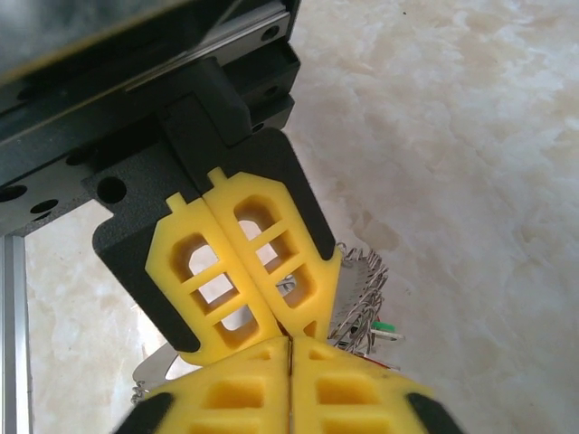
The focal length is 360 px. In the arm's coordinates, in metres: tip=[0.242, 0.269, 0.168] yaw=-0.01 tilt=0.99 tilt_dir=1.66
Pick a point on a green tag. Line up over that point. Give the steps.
Green tag: pixel (384, 327)
Going straight down, the gripper lands at: (324, 398)
Gap right in the image ~ 0.043 m
Gap up in the image ~ 0.043 m
Image right, in the arm's axes = (cos(yaw), sin(yaw)) = (cos(-0.01), sin(-0.01)) = (1.000, -0.010)
Image up, in the arm's axes = (-sin(yaw), cos(yaw)) = (0.010, 1.000)
Move = gap right * image right + gap up * image up = 0.043 * (1.000, -0.010) + 0.043 * (0.010, 1.000) = (0.043, 0.043) m
Goal = tip + move = (0.242, 0.269) + (0.043, 0.043) = (0.285, 0.312) m
Distance to move = sqrt(0.043**2 + 0.043**2) = 0.061 m
Lined up before the move (within 0.02 m)? 0.061 >= 0.02, so no
